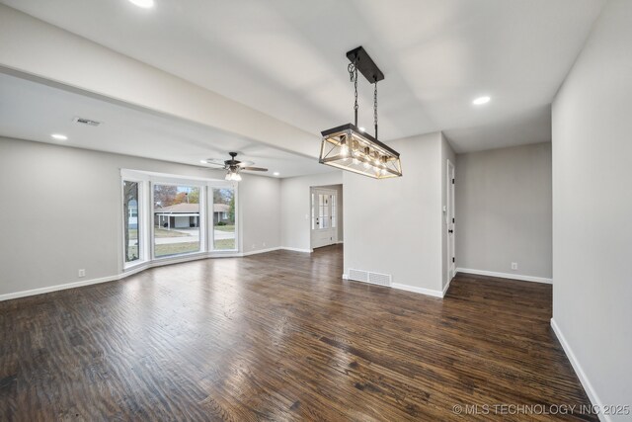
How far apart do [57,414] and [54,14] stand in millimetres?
2765

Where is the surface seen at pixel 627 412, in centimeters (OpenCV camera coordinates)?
(168, 109, 125)

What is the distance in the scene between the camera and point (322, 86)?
2.37 meters

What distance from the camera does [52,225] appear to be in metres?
4.25

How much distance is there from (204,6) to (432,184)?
3.60 m

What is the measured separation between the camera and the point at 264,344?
251cm

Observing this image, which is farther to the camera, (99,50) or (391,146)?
(391,146)

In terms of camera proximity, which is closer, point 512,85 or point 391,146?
point 512,85

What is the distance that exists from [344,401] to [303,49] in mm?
2742

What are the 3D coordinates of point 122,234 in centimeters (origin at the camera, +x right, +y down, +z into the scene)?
(-427, 52, 511)

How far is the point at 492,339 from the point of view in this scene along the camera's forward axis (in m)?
2.54

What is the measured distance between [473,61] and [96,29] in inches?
116

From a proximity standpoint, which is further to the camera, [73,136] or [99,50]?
[73,136]

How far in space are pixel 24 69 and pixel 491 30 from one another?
3181 millimetres

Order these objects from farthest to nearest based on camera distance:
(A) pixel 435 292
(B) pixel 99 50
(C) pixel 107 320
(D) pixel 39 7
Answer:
(A) pixel 435 292, (C) pixel 107 320, (B) pixel 99 50, (D) pixel 39 7

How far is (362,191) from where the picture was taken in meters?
4.49

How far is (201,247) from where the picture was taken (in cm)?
712

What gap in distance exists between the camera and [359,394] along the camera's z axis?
1810mm

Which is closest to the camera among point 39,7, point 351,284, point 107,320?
point 39,7

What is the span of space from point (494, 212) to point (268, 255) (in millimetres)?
6119

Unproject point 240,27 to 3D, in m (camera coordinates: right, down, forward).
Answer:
(-0.53, -1.28, 1.62)

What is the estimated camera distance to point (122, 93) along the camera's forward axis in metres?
1.92

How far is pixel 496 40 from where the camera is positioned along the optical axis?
175 cm
